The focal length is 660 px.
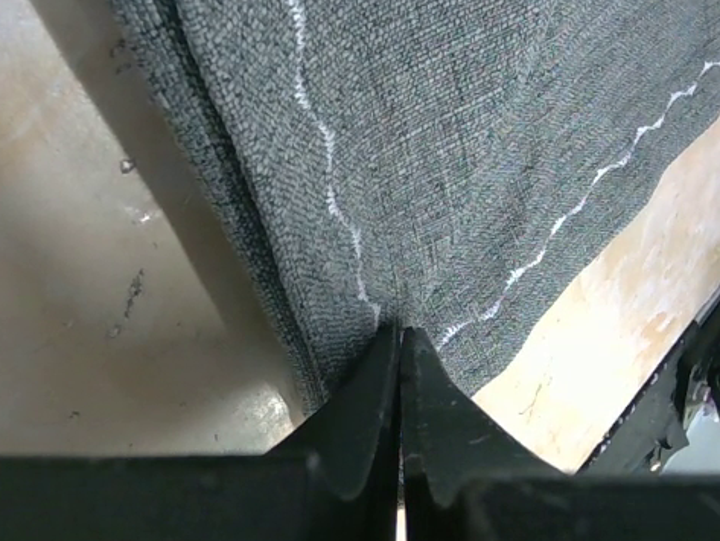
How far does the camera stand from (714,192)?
304 millimetres

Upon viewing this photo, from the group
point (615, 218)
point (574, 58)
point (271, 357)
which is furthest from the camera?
point (615, 218)

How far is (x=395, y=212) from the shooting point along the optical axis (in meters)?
0.130

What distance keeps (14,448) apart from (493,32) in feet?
0.360

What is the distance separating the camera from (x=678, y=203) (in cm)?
27.4

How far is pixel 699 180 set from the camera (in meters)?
0.282

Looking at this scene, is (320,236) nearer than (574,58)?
Yes

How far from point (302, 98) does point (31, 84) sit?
0.126 feet

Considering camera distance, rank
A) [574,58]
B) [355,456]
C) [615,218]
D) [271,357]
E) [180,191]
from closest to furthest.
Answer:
[355,456], [180,191], [271,357], [574,58], [615,218]

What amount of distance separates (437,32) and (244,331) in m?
0.065

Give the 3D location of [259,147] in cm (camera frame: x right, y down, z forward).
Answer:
(-1.5, -1.9, 10.0)

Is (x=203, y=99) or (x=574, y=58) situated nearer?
(x=203, y=99)

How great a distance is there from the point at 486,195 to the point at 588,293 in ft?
0.357

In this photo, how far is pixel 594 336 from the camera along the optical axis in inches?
10.23

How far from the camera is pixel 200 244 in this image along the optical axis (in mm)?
109

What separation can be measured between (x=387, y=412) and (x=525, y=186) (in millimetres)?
82

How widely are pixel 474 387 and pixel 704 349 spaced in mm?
260

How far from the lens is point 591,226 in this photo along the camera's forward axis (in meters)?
0.197

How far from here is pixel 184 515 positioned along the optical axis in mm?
33

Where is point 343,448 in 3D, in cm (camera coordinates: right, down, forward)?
(-0.2, 2.2, 8.2)

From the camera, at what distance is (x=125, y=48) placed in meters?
0.089

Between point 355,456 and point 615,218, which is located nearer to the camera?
point 355,456

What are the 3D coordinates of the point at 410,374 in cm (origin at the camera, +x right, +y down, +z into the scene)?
(0.9, 1.8, 11.4)
